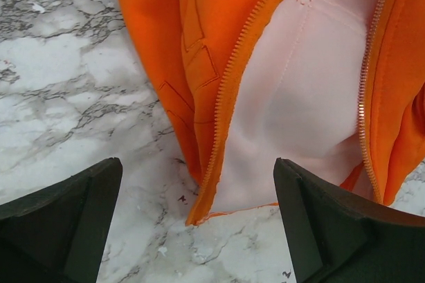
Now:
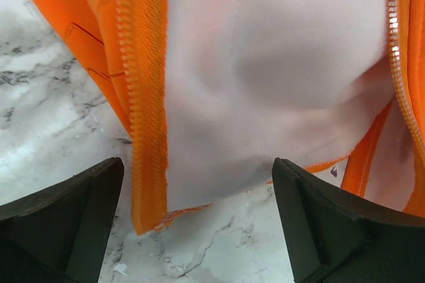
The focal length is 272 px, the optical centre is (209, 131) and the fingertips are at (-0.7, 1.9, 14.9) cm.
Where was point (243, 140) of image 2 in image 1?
[263, 172]
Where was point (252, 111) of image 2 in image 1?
[271, 154]
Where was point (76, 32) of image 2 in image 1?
[166, 87]
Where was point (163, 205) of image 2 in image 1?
[209, 206]
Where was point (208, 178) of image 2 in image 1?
[238, 193]
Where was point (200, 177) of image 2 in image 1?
[233, 191]
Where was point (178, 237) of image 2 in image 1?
[204, 235]
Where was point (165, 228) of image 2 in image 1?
[197, 226]
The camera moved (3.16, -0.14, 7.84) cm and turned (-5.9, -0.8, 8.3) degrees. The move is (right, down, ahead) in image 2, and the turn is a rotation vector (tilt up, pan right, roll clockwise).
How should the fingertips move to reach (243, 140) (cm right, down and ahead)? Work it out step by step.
In image 1: (263, 172)
Lens distortion: small
Corrected for the turn = (263, 172) rotated by (5.9, 0.8, -8.3) degrees = (270, 135)
Disparity in x = 270 − 243 = 27 px
Pixels from centre = 270 − 209 = 61 px
Depth = (focal length × move right − pixels from centre × move ahead) ÷ disparity = (272 × 3.16 − 61 × 7.84) ÷ 27 = (859.52 − 478.24) ÷ 27 = 381.28 ÷ 27 = 14.1 cm
Right of the camera = (x − centre x) × depth ÷ focal length = (243 − 209) × 14.1 ÷ 272 = 1.8 cm
Down from the camera = (y − centre y) × depth ÷ focal length = (140 − 131) × 14.1 ÷ 272 = 0.5 cm
Offset = (right, down, depth) − fingertips = (1.8, 0.5, 14.1) − (-0.7, 1.9, 14.9) = (2.5, -1.4, -0.8) cm
Would closing now pinch that exact spot? maybe
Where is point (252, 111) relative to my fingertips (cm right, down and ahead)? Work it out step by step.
In image 1: (271, 154)
Lens distortion: small
Corrected for the turn = (271, 154) rotated by (5.9, 0.8, -8.3) degrees = (276, 117)
Disparity in x = 276 − 252 = 24 px
Pixels from centre = 276 − 209 = 67 px
Depth = (focal length × move right − pixels from centre × move ahead) ÷ disparity = (272 × 3.16 − 67 × 7.84) ÷ 24 = (859.52 − 525.28) ÷ 24 = 334.24 ÷ 24 = 13.9 cm
Right of the camera = (x − centre x) × depth ÷ focal length = (252 − 209) × 13.9 ÷ 272 = 2.2 cm
Down from the camera = (y − centre y) × depth ÷ focal length = (111 − 131) × 13.9 ÷ 272 = -1.0 cm
Offset = (right, down, depth) − fingertips = (2.2, -1.0, 13.9) − (-0.7, 1.9, 14.9) = (2.9, -2.9, -1.0) cm
Would closing now pinch that exact spot? no
